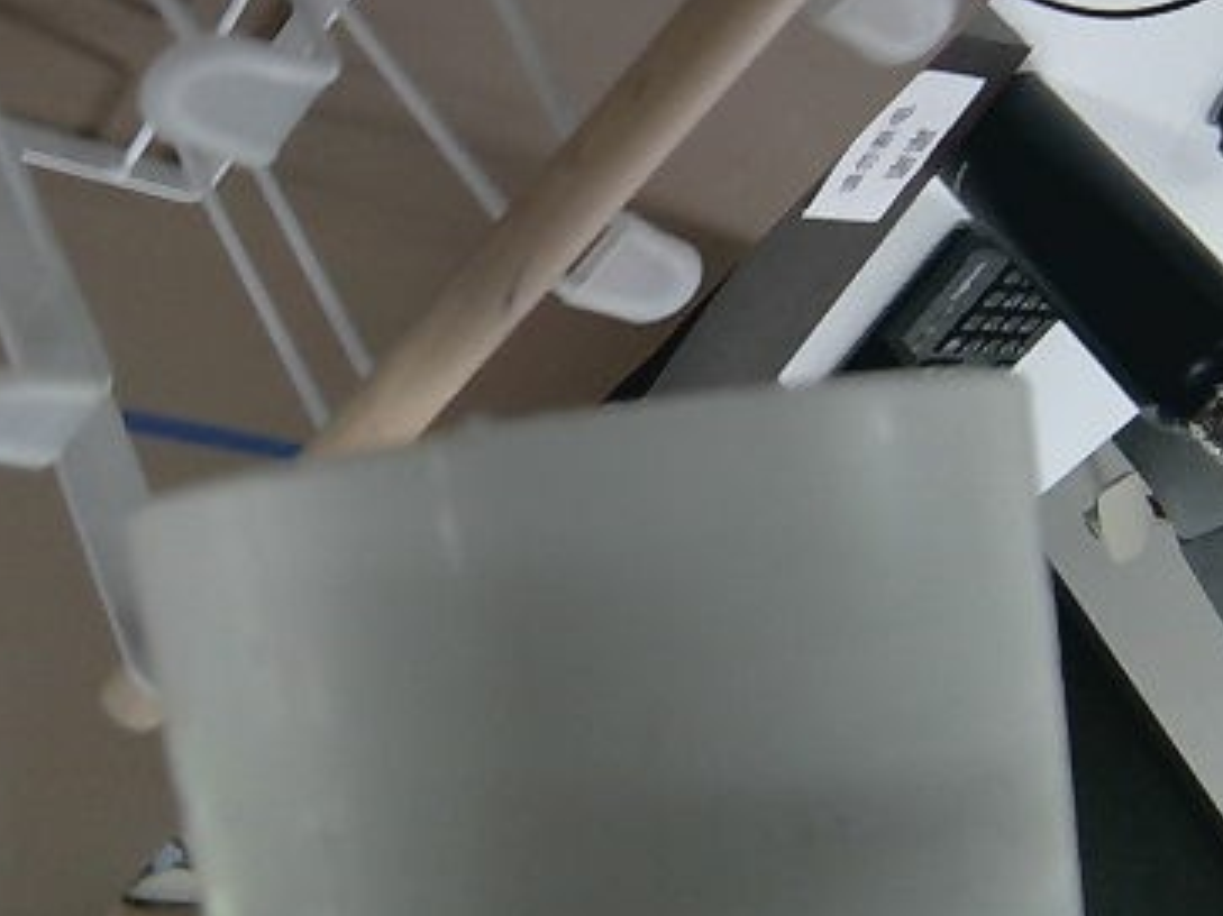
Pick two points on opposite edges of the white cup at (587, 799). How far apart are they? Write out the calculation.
Physical span ≈ 6.1 cm
Endpoints: (190, 839), (1062, 752)
Span in the image = sqrt((1062 - 190)^2 + (839 - 752)^2) = 876 px
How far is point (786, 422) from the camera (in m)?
0.098
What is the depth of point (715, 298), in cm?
67.2
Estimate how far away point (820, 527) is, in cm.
9.8
